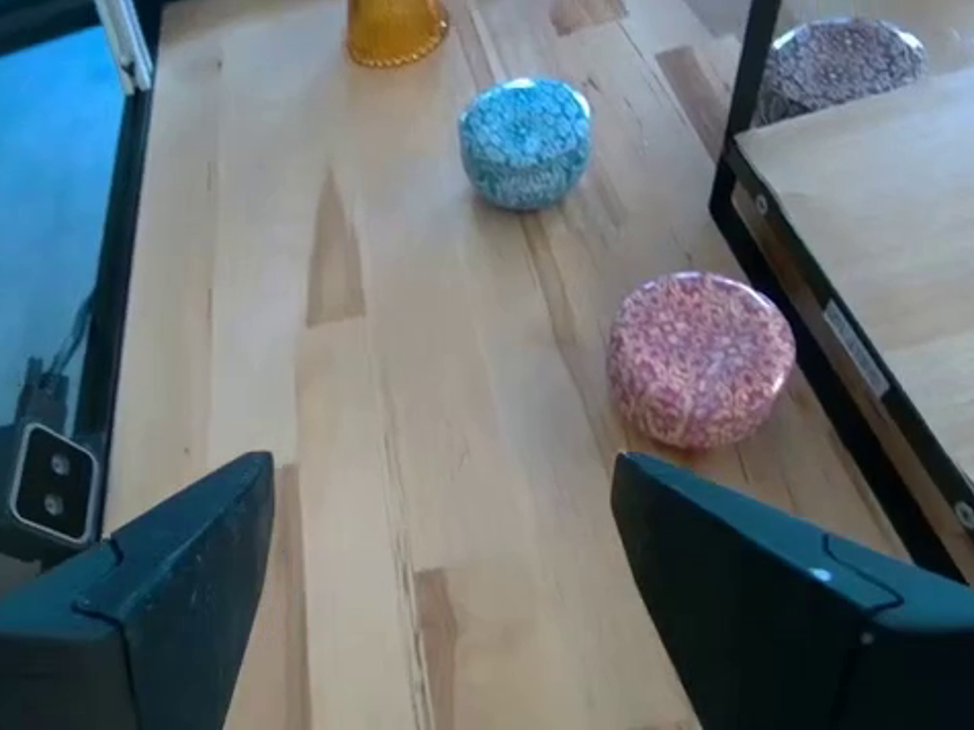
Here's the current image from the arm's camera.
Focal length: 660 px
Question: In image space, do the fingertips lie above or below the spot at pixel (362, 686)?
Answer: above

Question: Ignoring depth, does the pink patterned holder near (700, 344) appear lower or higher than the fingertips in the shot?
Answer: higher

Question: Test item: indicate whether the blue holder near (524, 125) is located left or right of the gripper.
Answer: right

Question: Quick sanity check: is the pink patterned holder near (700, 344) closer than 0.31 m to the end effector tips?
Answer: yes

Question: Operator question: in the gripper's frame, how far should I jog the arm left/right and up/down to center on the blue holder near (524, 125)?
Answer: right 0.051 m, then up 0.050 m

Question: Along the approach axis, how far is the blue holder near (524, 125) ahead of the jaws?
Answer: 0.234 m

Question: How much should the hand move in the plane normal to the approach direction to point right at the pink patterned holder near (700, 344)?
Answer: right 0.100 m, then down 0.023 m

